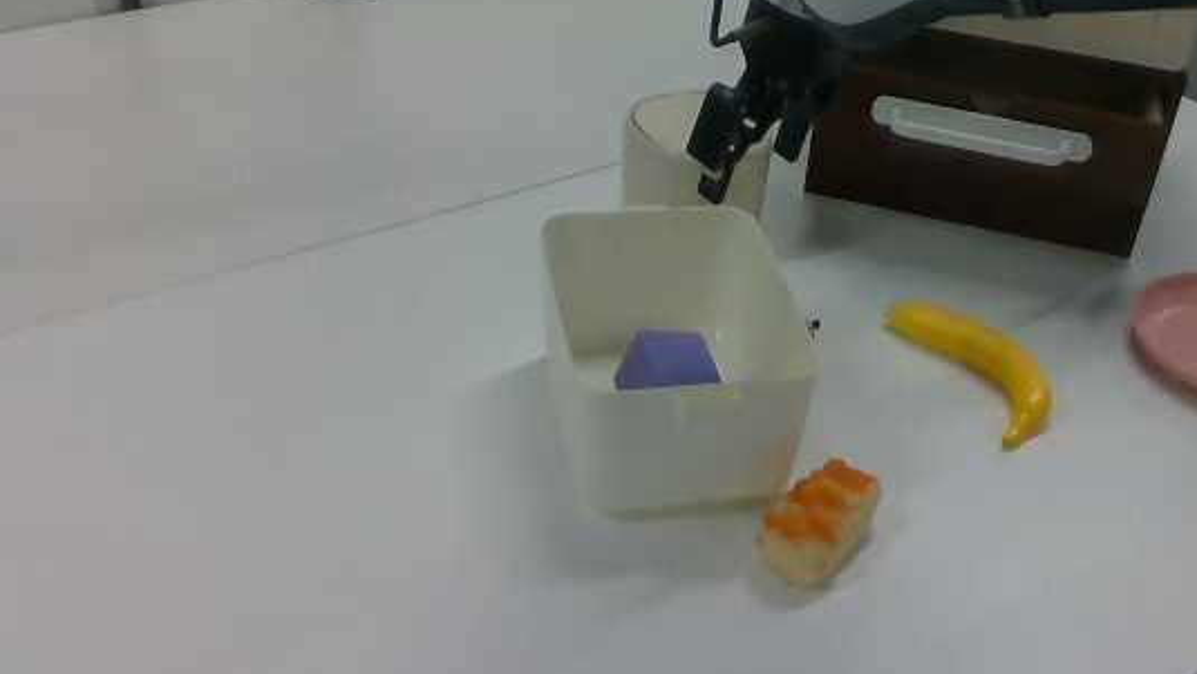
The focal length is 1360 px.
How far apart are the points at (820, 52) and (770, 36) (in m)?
0.035
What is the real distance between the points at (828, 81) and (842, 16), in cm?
27.5
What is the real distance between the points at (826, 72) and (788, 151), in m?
0.131
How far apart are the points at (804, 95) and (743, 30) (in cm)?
7.1
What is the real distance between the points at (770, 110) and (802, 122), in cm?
8.4
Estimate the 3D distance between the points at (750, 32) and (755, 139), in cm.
7.9
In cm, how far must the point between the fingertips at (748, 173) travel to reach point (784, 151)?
4.3
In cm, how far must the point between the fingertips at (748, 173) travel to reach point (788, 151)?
4.4
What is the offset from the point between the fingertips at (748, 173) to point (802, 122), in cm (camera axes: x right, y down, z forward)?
4.1, -3.9, 0.3
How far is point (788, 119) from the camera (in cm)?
104.8
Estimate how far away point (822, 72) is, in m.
0.936
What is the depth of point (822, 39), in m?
0.913
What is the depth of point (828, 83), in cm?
102.9
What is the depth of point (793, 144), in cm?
105.5
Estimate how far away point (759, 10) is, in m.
0.916
